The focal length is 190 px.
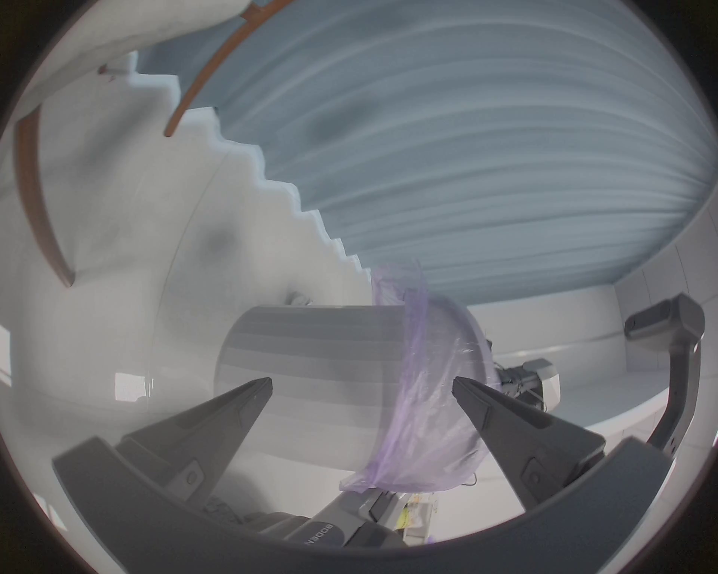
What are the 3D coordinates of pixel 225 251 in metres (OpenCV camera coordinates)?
(-0.369, -0.100, 0.464)

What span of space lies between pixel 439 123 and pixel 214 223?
674 mm

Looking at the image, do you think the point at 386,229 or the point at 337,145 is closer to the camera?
the point at 337,145

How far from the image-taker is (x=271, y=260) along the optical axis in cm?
63.5

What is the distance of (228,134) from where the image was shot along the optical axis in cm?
40.3

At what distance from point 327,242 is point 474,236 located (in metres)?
0.741

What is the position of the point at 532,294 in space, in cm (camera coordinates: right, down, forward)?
(178.4, 6.9, 157.7)

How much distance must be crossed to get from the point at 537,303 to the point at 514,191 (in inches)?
74.61

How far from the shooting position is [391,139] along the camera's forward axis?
52.2cm

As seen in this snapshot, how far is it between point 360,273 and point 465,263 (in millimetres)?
679

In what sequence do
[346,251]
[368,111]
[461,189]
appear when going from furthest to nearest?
[346,251]
[461,189]
[368,111]

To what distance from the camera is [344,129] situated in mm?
435

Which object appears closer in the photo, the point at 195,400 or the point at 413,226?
the point at 195,400

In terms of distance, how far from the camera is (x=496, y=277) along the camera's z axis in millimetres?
1275

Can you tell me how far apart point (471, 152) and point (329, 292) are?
807 millimetres

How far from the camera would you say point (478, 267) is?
1.164 metres

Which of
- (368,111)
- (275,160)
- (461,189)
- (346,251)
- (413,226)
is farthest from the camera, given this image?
(346,251)

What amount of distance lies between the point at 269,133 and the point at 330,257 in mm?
605

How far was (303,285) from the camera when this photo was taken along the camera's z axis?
766 millimetres

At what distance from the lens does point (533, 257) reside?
97.2 centimetres

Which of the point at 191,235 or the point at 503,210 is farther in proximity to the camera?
the point at 503,210

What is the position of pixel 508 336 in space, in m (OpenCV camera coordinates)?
(1.721, 0.571, 1.863)

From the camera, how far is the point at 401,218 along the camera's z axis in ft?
2.591
